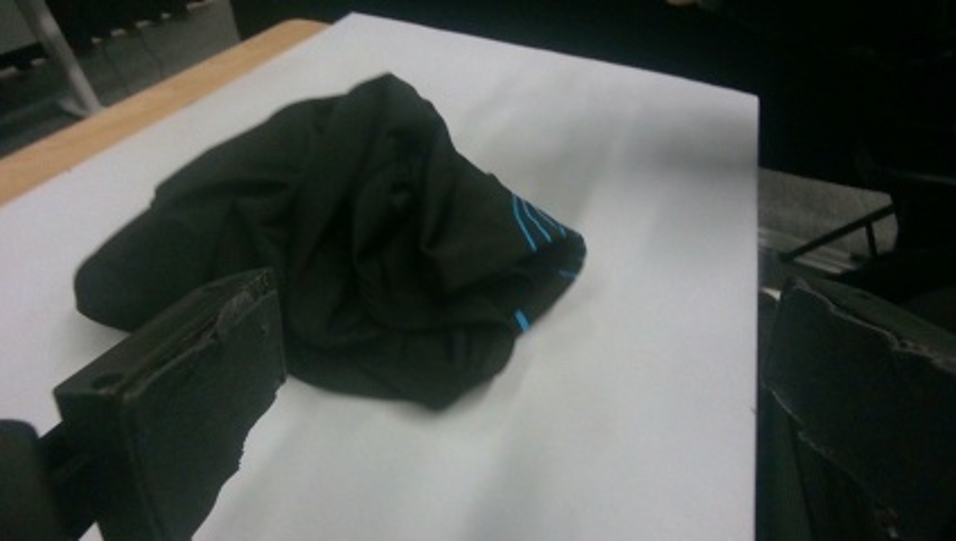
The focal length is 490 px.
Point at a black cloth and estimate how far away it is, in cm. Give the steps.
Position in the image: (420, 262)
Endpoints: (199, 158), (463, 391)
Size in pixels = sqrt((463 - 199)^2 + (391 - 158)^2) = 352 px
Real size ≈ 19.5 cm
Depth = focal length * real size / size in pixels = 490 * 19.5 / 352 = 27.1 cm
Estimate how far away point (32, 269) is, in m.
0.298
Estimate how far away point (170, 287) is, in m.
0.249
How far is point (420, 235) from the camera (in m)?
0.260
